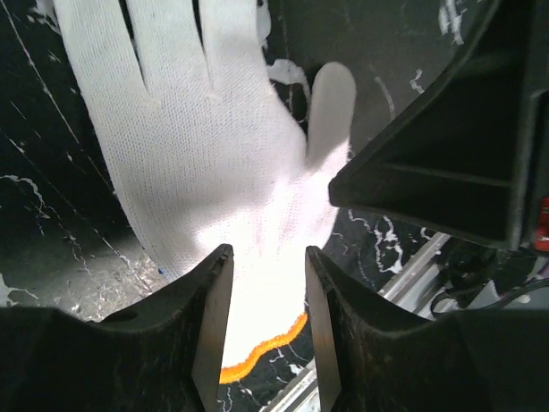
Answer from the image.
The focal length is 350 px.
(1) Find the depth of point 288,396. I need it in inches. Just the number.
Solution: 9.5
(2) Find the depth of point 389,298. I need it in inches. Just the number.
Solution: 10.7
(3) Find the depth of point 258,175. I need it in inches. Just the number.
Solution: 6.9
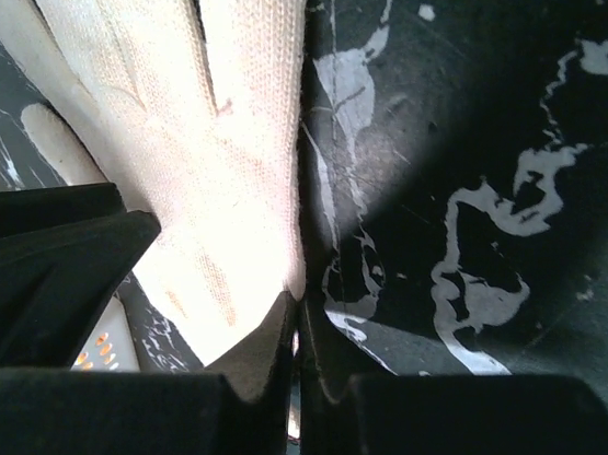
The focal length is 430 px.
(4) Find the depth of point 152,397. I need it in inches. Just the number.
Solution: 1.2
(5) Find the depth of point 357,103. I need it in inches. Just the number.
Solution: 3.7
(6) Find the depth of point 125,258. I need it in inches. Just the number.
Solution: 6.1
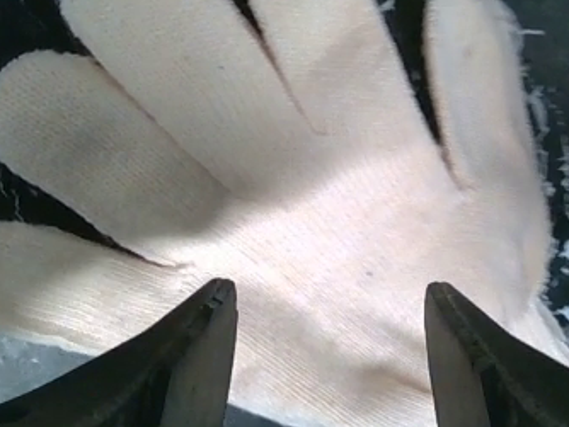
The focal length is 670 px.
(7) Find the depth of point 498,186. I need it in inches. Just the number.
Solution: 7.9
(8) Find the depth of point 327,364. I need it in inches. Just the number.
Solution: 7.6
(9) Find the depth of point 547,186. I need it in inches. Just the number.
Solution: 9.2
